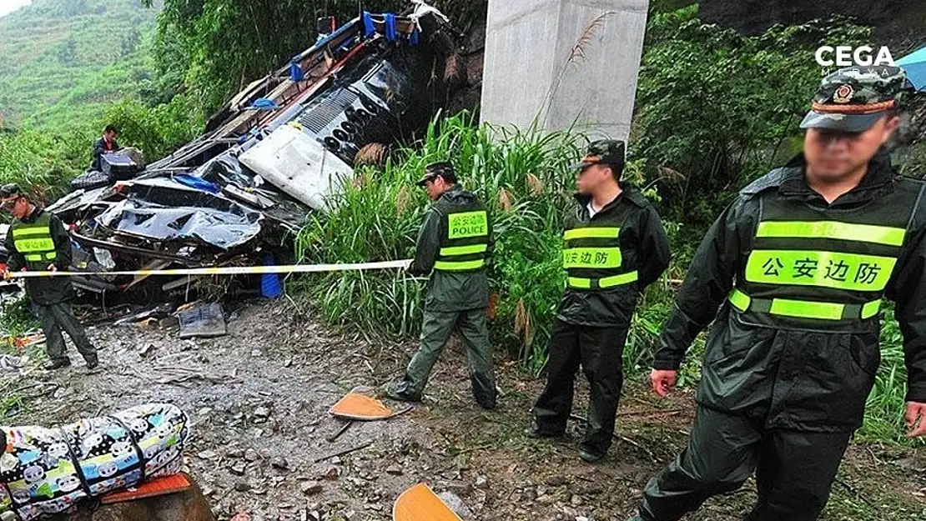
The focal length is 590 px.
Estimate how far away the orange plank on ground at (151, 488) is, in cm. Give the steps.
Edge pixels: (101, 502), (189, 479)
True size: about 32.1 cm
Apparent size = sqrt((189 - 101)^2 + (502 - 479)^2) = 91 px
Depth = focal length * true size / apparent size = 590 * 32.1 / 91 = 208.1 cm
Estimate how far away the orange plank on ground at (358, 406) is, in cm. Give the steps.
Edge pixels: (334, 403), (394, 414)
True size: about 34.4 cm
Apparent size = sqrt((394 - 334)^2 + (414 - 403)^2) = 61 px
Depth = focal length * true size / apparent size = 590 * 34.4 / 61 = 332.7 cm
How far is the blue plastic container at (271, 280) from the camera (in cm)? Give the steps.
Edge pixels: (270, 254), (270, 298)
True size: about 38.0 cm
Apparent size = 298 - 254 = 44 px
Depth = focal length * true size / apparent size = 590 * 38.0 / 44 = 509.5 cm
